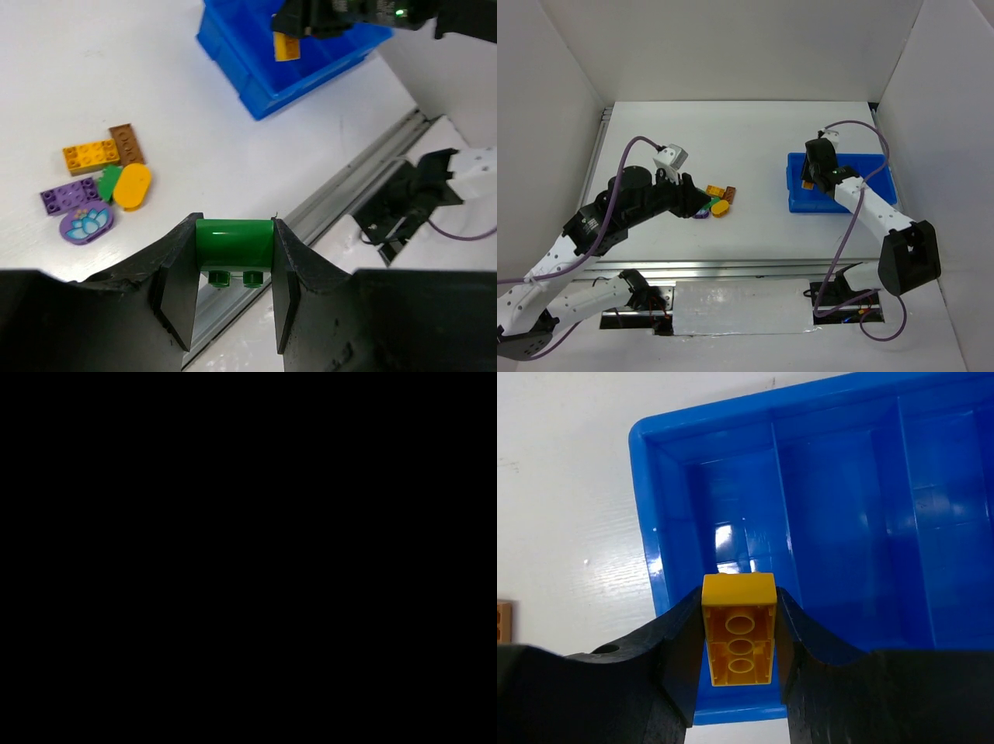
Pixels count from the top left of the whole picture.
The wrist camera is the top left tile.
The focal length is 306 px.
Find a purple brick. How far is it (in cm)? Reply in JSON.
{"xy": [69, 196], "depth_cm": 38.2}
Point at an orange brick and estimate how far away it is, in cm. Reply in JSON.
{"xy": [91, 155], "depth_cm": 39.6}
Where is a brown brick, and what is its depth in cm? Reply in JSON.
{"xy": [127, 144], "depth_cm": 43.8}
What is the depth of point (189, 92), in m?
0.501
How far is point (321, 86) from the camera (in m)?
0.608
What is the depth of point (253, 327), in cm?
43.4
